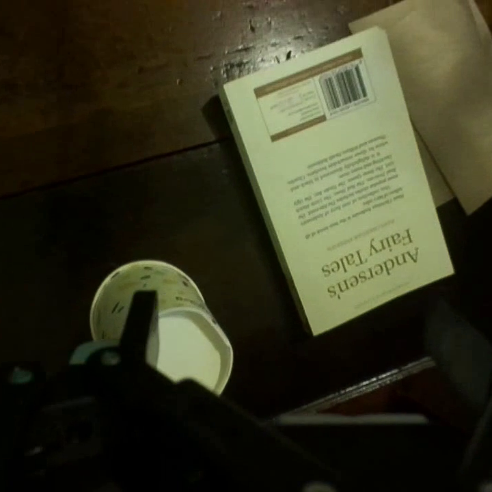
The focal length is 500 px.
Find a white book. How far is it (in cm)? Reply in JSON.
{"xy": [316, 110], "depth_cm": 36.7}
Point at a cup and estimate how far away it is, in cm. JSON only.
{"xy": [194, 352], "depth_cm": 27.0}
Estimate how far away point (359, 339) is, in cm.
41.1
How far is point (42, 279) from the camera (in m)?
0.352
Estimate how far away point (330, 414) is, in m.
0.408
